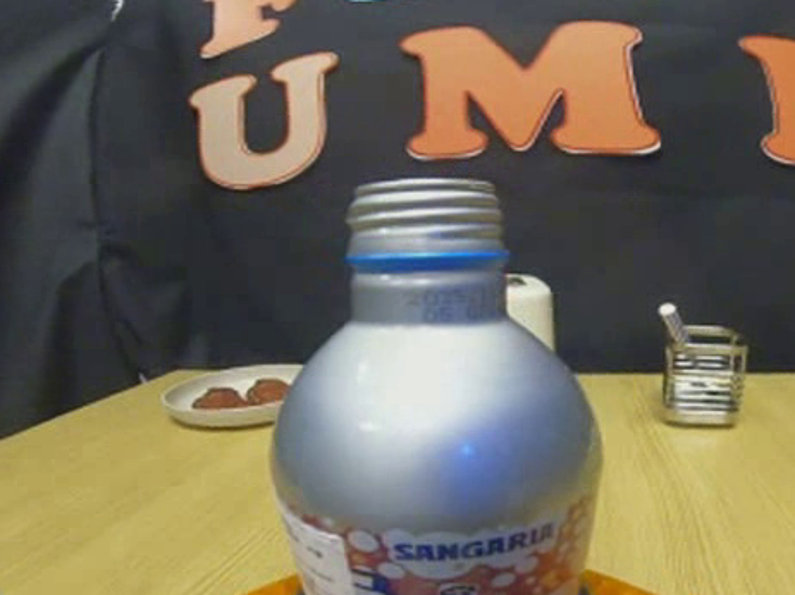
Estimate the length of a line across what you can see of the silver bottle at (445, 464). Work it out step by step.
Real size ≈ 5.2 cm
Edges: (271, 444), (597, 483)
Size in pixels = √((597 - 271)² + (483 - 444)²) = 328 px
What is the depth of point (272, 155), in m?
0.903
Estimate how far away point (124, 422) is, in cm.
59.2
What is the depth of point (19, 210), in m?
0.938
